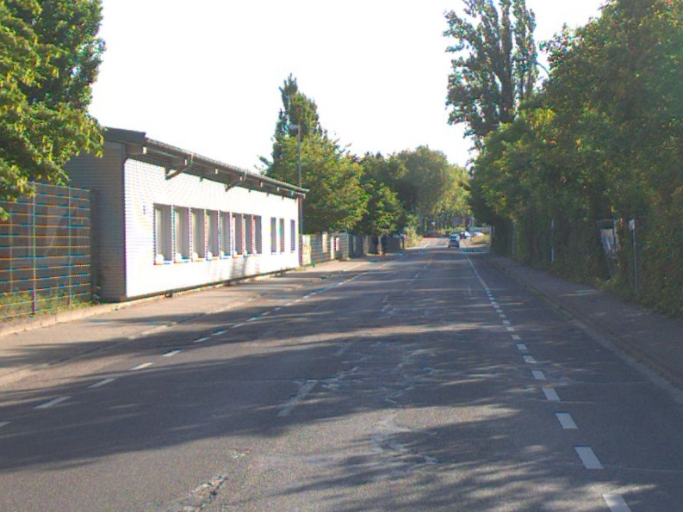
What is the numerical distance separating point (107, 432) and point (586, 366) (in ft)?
22.0

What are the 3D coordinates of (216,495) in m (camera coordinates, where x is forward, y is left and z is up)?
(8.43, 0.74, -1.36)

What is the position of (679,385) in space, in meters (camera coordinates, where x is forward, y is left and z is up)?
(14.28, -3.52, -1.29)

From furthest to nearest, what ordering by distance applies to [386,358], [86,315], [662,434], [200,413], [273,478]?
[86,315] > [386,358] > [200,413] > [662,434] > [273,478]

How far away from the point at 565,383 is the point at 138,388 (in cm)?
442

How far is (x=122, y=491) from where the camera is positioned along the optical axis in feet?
28.0

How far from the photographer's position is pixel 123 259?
33.0 meters

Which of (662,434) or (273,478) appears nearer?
(273,478)

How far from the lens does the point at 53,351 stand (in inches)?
812

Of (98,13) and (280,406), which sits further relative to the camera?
(98,13)

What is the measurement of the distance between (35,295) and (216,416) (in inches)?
654

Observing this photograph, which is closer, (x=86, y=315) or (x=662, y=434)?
(x=662, y=434)

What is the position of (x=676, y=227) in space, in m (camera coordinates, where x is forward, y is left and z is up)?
(26.02, -6.36, 0.52)

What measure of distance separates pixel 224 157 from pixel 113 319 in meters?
16.5

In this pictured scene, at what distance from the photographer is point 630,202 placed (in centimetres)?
3505

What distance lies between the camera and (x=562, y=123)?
112 ft

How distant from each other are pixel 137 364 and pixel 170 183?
19996 millimetres

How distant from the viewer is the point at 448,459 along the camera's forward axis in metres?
9.44

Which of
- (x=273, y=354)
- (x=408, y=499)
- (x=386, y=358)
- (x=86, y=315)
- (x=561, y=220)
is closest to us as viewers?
(x=408, y=499)

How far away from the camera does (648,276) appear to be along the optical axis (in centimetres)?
3043

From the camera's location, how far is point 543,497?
26.6ft

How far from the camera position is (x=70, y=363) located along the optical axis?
18.6m

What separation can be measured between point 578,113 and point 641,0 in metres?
11.7
